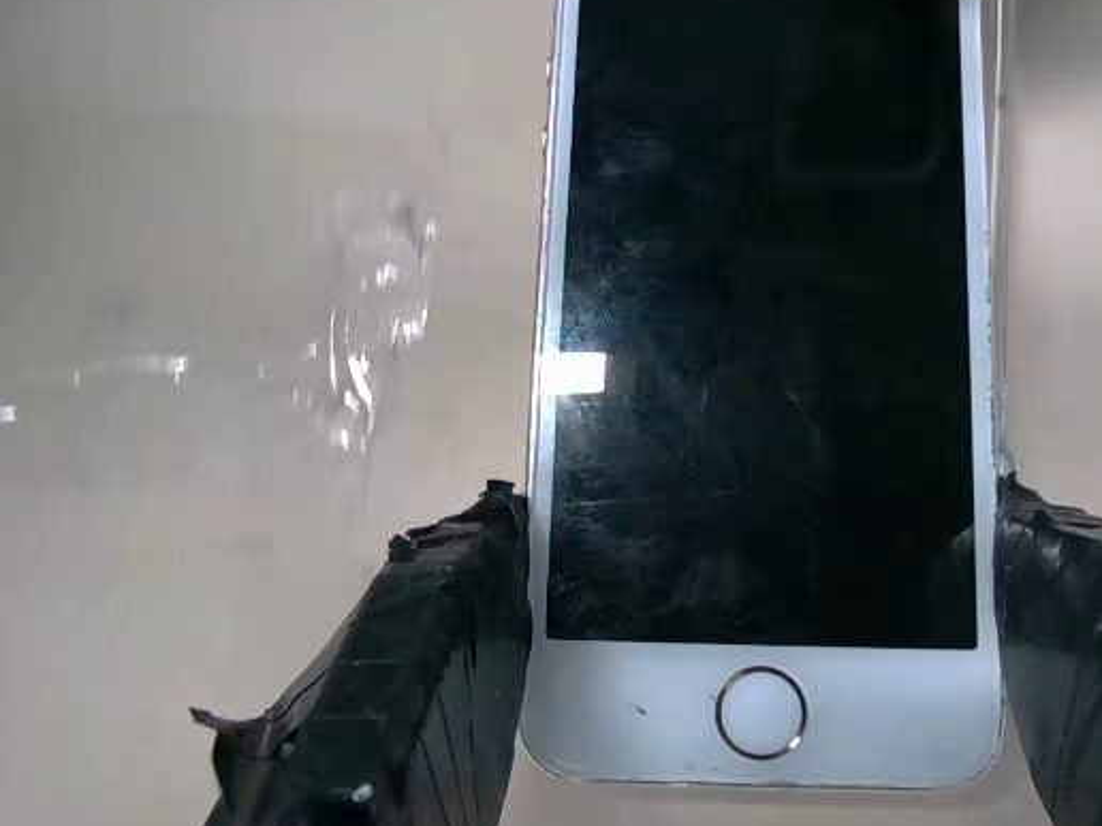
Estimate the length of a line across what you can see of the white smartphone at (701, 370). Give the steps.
True size ~ 5.6 cm
Edges: (534, 370), (994, 370)
Size in the image = 994 - 534 = 460 px
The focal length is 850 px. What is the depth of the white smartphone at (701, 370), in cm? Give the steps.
Distance from the camera = focal length * true size / size in the image = 850 * 5.6 / 460 = 10.3 cm
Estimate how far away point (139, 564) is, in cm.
11.0
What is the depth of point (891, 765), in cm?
9.3
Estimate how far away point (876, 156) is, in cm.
10.6
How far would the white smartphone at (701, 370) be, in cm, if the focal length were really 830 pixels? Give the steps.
Distance from the camera = focal length * true size / size in the image = 830 * 5.6 / 460 = 10.1 cm
